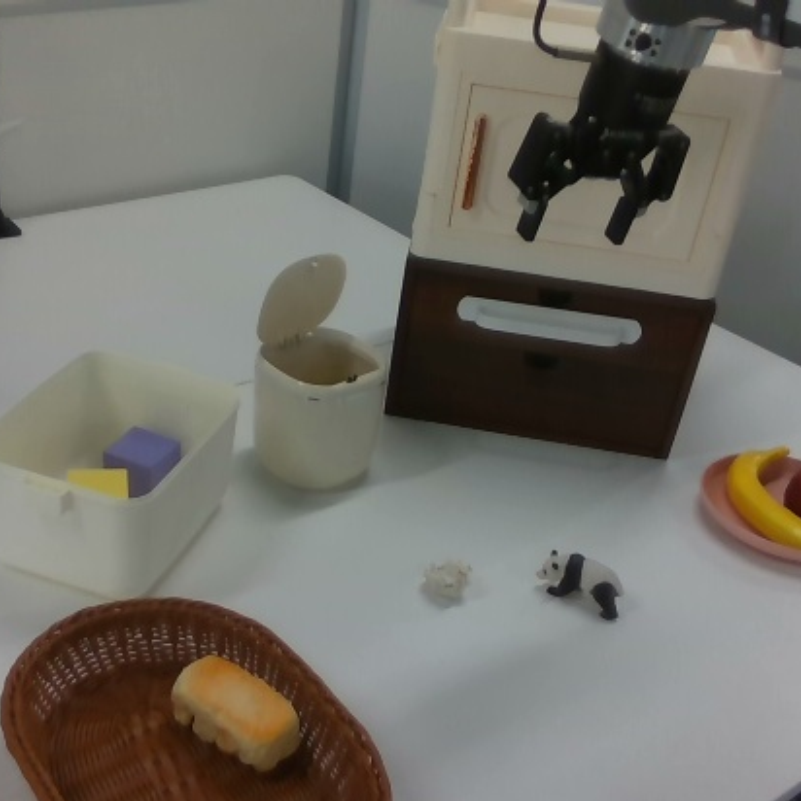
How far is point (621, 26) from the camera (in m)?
0.889
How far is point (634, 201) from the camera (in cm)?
101.7
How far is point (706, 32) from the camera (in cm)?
88.3
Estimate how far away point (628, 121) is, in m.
0.925
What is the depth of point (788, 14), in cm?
68.5
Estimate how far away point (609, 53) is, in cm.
93.1
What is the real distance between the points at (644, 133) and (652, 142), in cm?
4.7
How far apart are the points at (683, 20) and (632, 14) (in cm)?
4.4
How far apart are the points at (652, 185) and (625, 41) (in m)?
0.162
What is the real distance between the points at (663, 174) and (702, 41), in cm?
13.6
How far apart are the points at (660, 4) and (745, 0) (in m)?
0.063
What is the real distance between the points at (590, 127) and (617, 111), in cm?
2.8
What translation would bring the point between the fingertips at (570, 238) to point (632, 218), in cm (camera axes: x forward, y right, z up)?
-0.6, 5.2, 1.6
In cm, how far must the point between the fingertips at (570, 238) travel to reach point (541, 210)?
5.8
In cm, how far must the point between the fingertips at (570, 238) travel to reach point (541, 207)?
6.0
